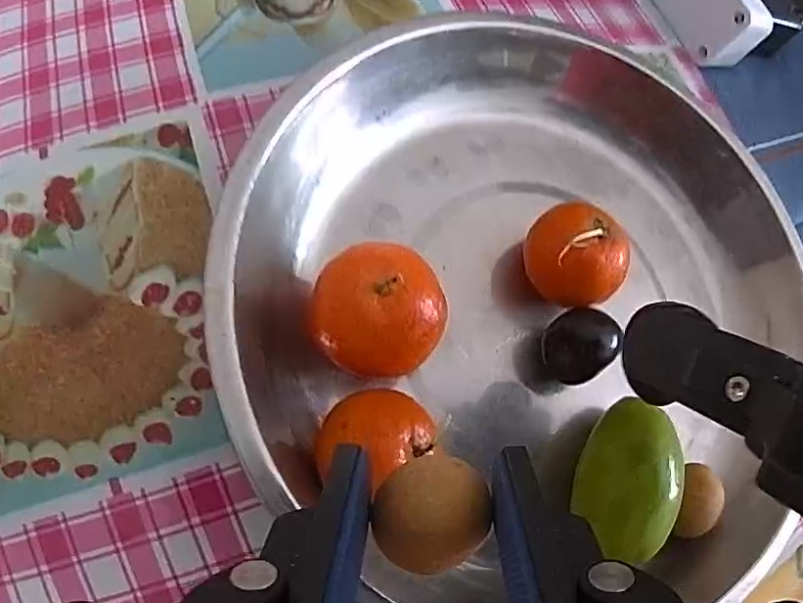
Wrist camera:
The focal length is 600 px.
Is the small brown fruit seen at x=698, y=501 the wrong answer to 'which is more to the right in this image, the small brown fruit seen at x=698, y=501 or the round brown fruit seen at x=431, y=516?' No.
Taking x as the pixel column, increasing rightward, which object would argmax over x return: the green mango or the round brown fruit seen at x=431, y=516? The green mango.
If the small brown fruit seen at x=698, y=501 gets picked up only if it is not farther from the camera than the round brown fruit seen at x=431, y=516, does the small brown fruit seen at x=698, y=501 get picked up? No.
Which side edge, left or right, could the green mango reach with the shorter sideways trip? Right.
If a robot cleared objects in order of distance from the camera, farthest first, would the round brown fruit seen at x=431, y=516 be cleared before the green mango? No.
